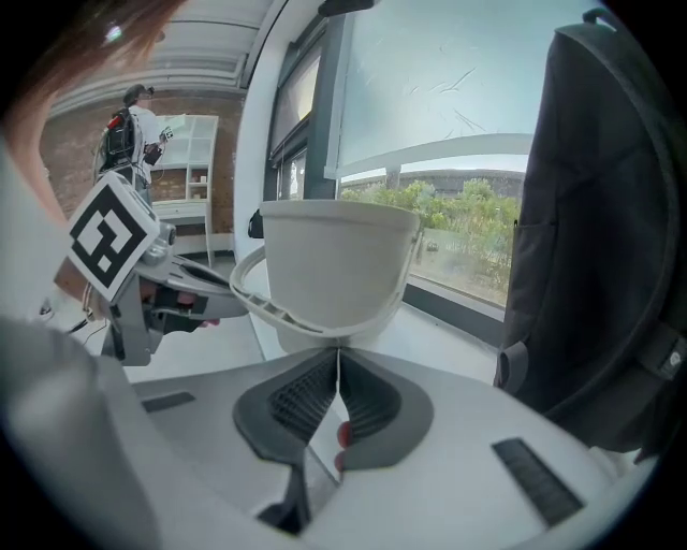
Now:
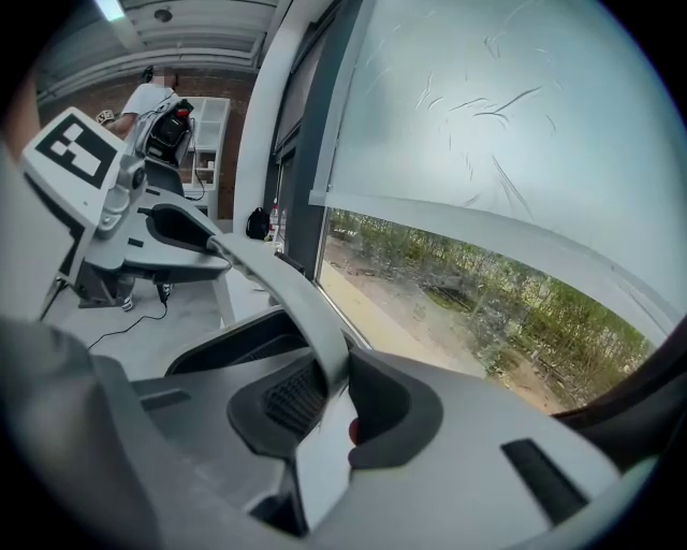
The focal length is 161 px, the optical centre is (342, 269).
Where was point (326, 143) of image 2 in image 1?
[333, 133]
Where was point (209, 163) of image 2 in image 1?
[202, 178]
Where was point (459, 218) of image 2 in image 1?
[444, 149]
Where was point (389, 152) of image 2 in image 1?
[388, 127]
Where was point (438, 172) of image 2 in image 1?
[424, 130]
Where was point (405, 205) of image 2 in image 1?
[407, 154]
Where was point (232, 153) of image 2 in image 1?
[222, 167]
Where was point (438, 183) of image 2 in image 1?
[426, 135]
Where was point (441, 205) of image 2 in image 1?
[431, 146]
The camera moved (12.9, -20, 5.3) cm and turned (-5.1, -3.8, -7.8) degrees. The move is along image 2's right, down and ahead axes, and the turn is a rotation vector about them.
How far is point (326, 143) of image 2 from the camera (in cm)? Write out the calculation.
Same point in image 1: (333, 133)
Lens distortion: too large to triangulate
Estimated depth ~ 45.4 cm
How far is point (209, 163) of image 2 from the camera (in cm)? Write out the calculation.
Same point in image 1: (202, 178)
Lens distortion: too large to triangulate
Estimated depth ~ 136.2 cm
